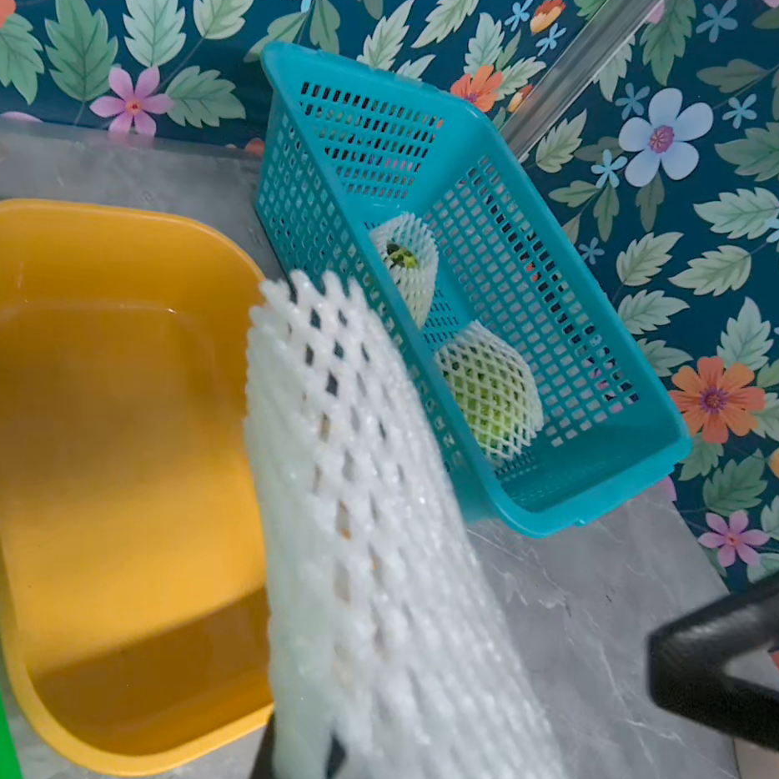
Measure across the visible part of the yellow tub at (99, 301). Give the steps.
Physical size ≈ 24.2 cm
Edge pixels: (98, 206), (112, 774)
Size in the image = √((112 - 98)² + (774 - 206)²) = 568 px
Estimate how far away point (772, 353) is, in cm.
57.0
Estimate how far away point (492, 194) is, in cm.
52.1
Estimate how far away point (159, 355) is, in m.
0.343
